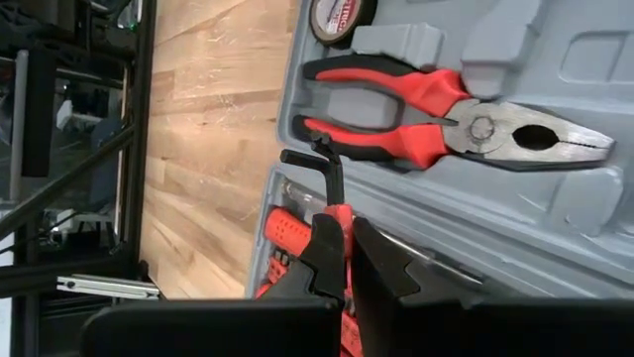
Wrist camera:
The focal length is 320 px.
1. What's the spatial distance between pixel (x=185, y=61) and pixel (x=527, y=56) (centimetres)?
39.0
2. How far back from the lens is pixel (x=198, y=226) (centimetres)?
37.1
3. is pixel (x=46, y=161) more distant from the lens than pixel (x=161, y=285)
Answer yes or no.
yes
4. Given 30 centimetres, is pixel (x=527, y=56) nearer the camera than that? Answer yes or no.
yes
5. What is the direct line distance between pixel (x=127, y=194) and pixel (x=198, y=226) (centimetres)?
24.6
